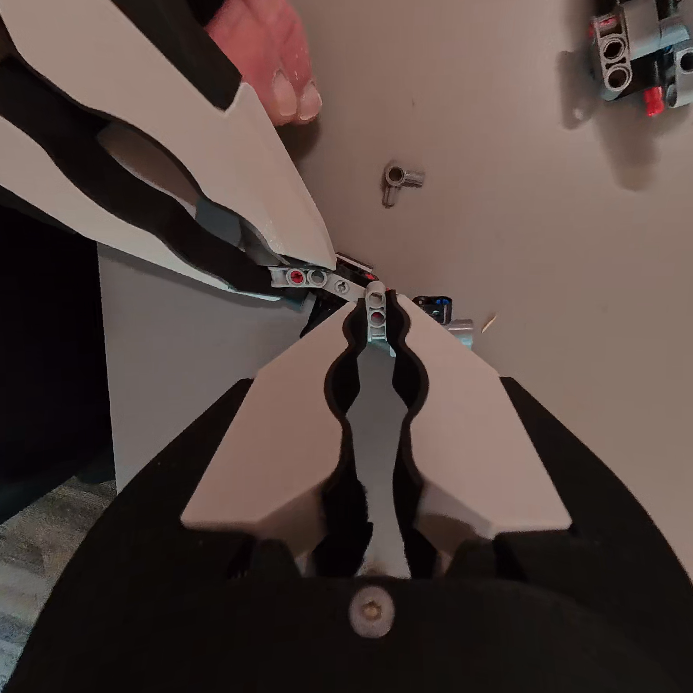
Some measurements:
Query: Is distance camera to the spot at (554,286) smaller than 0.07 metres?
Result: Nope.
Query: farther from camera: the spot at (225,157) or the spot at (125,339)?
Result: The spot at (125,339).
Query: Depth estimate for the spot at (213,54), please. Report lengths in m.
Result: Roughly 0.085 metres.
